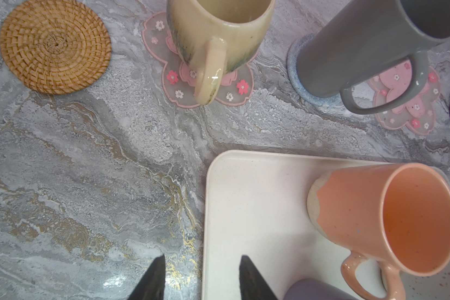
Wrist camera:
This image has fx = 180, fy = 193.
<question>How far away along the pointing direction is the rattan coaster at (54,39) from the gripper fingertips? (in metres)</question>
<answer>0.179</answer>
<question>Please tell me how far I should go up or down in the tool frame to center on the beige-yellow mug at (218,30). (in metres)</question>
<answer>0.110 up</answer>
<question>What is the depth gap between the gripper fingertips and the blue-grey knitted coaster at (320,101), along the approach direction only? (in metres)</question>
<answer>0.209</answer>
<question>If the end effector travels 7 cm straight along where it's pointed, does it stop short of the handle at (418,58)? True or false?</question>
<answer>true</answer>
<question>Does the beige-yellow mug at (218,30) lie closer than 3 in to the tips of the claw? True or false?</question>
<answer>false</answer>
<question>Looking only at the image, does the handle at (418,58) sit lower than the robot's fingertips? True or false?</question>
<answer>false</answer>
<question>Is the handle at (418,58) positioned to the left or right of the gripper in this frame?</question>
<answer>right</answer>
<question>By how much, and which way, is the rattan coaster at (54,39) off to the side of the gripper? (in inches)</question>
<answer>6.3 left</answer>
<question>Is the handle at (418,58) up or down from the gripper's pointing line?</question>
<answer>up</answer>
